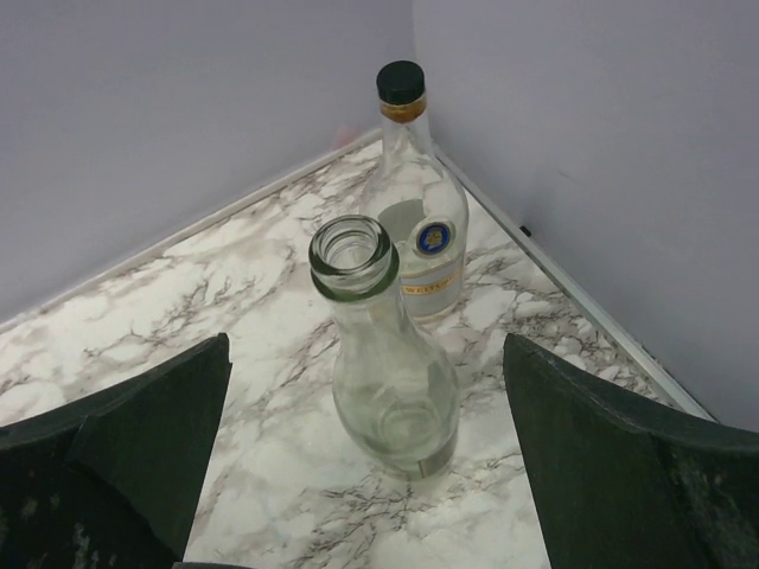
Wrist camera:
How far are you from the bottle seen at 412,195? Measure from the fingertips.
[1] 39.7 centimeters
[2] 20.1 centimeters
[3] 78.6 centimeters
2
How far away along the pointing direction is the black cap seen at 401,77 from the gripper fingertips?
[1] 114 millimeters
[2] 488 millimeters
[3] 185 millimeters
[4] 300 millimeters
3
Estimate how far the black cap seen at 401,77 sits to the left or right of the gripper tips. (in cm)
1.7 centimeters to the right
